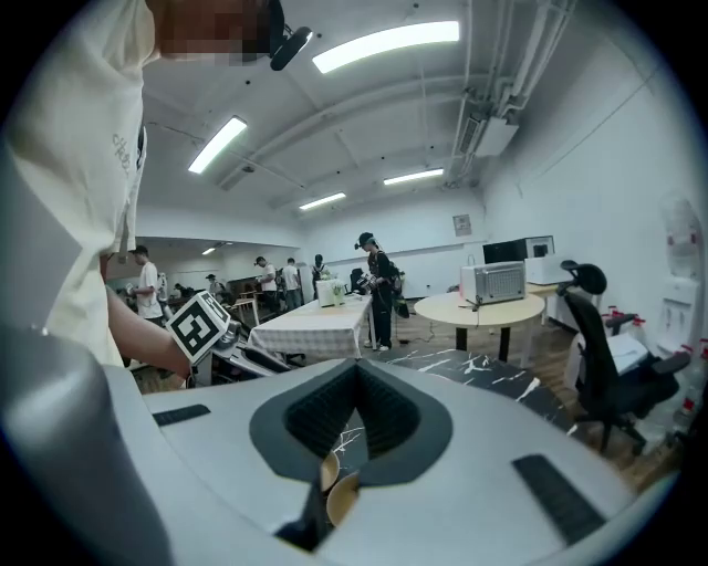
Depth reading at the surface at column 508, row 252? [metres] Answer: Approx. 1.67 m
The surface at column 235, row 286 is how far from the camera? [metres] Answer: Approx. 5.15 m
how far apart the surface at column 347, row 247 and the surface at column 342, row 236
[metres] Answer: Approx. 0.39 m
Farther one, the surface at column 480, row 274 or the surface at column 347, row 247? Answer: The surface at column 347, row 247
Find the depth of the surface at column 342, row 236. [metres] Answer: Approx. 5.11 m
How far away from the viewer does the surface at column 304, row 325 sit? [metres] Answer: Approx. 1.14 m
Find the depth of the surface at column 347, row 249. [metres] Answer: Approx. 5.12 m
